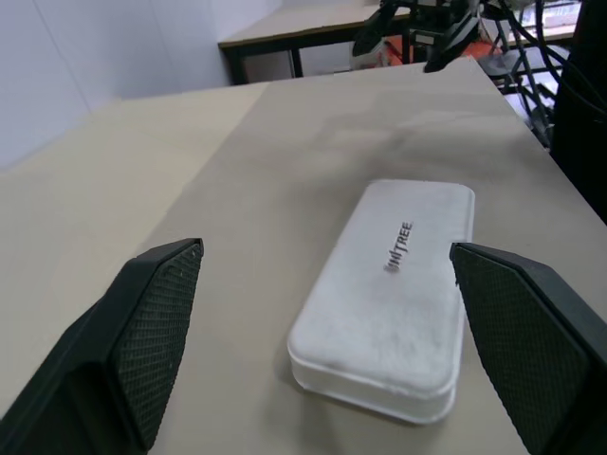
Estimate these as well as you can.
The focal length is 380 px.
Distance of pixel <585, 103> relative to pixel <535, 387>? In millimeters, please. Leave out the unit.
433
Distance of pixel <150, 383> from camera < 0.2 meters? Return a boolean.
true
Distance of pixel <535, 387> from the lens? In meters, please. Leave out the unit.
0.067
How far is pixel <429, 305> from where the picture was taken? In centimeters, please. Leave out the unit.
19.9
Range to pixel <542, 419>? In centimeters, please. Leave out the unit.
6.5
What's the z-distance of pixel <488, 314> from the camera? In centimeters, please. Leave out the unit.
8.3
